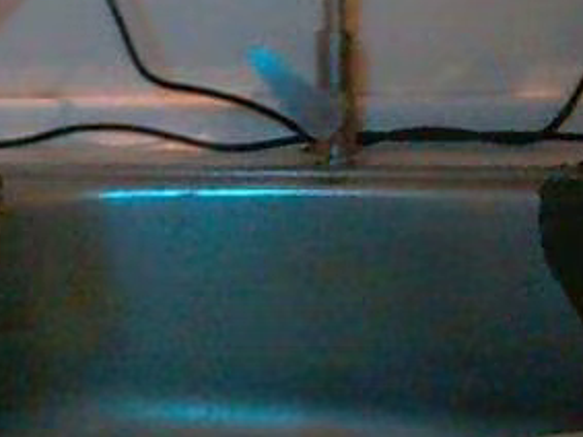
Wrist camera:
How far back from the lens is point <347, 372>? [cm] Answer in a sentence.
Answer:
The z-distance from the camera to point <347, 372> is 53.0 cm.
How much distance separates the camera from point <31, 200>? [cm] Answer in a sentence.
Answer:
Measured from the camera, point <31, 200> is 50.1 cm away.
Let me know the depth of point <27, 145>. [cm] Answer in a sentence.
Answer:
From where the picture was taken, point <27, 145> is about 59.0 cm away.
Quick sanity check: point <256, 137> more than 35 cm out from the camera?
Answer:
Yes
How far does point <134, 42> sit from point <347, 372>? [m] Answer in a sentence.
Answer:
Between point <347, 372> and point <134, 42>, the distance is 0.265 m.
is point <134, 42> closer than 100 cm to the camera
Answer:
Yes
